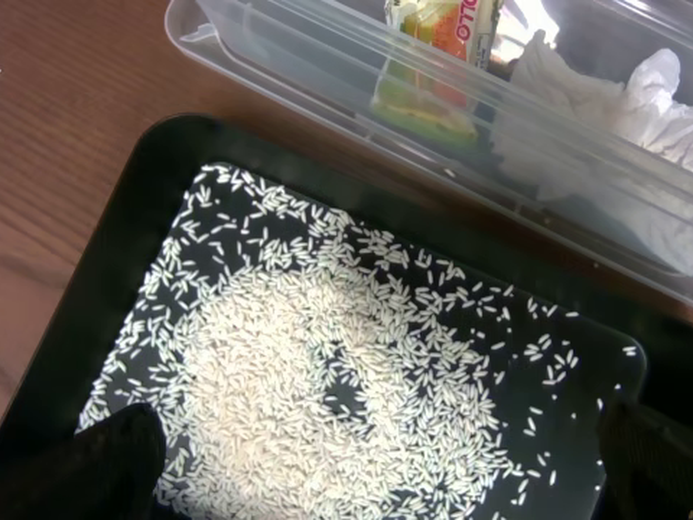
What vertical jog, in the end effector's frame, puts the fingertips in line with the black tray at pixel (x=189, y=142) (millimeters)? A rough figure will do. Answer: 26 millimeters up
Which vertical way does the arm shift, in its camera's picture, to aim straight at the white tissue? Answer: Up
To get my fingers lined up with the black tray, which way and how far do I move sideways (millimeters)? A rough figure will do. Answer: 87 millimeters left
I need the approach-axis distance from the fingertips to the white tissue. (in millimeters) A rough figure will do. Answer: 141 millimeters
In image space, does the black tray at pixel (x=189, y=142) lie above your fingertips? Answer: Yes
